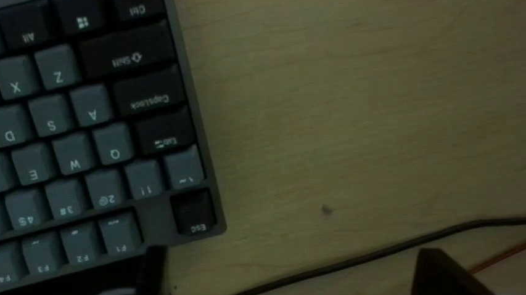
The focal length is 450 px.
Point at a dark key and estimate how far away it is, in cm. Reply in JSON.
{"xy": [124, 50], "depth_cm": 20.1}
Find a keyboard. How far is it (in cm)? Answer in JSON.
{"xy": [14, 166], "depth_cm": 21.0}
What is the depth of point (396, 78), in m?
0.250
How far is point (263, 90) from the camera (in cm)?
24.4
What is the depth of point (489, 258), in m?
0.300
